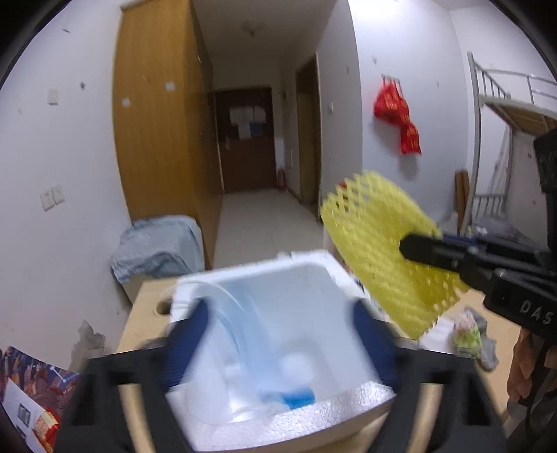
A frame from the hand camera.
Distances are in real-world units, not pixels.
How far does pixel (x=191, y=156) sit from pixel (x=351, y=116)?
Measured point to point, pixel (x=351, y=116) and pixel (x=191, y=156) are 1.30 m apart.
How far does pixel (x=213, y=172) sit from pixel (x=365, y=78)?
Measured point to point, pixel (x=365, y=78) and pixel (x=213, y=172) are 2.20 m apart.
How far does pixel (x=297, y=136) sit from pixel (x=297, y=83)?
Measured point to point, pixel (x=297, y=83) and pixel (x=297, y=136) are 0.83 m apart.
